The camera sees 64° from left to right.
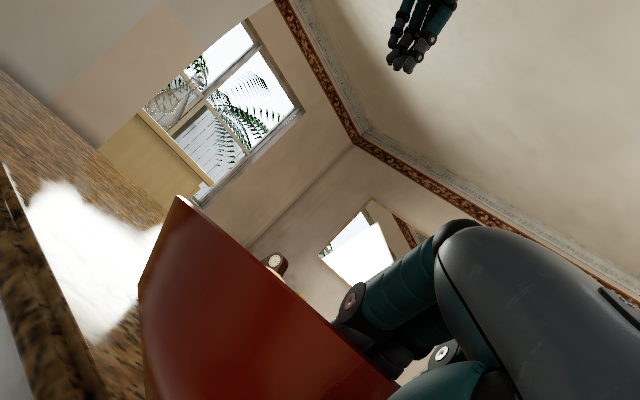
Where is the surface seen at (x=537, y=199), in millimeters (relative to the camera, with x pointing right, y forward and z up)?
(1529, 3592, 4)

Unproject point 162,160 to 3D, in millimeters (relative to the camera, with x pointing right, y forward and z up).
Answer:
(-484, 1569, 121)

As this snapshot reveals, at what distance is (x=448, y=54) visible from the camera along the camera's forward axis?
119.98 inches

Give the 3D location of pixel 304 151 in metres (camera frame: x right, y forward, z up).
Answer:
(-0.144, 4.764, 0.452)

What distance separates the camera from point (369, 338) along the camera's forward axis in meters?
0.171

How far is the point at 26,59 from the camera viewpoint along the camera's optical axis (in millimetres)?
1118

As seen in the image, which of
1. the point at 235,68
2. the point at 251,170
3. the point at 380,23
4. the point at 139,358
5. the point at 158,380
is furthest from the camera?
the point at 251,170

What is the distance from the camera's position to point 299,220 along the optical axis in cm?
484.9

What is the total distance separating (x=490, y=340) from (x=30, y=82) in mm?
1281

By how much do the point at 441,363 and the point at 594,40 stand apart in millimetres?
2367

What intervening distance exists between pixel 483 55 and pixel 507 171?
3.591 ft

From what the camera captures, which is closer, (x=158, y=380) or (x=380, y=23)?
(x=158, y=380)

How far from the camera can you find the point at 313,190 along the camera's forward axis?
498.6cm

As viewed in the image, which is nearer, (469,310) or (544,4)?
(469,310)

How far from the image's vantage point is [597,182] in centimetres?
289.5

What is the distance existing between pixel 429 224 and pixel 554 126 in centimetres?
162.8

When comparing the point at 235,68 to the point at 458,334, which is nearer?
the point at 458,334

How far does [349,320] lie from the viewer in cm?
16.6

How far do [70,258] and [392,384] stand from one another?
1.211 ft

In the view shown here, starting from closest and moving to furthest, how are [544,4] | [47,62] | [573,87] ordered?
[47,62] < [544,4] < [573,87]

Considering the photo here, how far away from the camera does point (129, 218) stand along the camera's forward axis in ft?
2.817

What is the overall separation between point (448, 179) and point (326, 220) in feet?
3.784

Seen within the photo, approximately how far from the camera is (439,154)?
14.100 ft
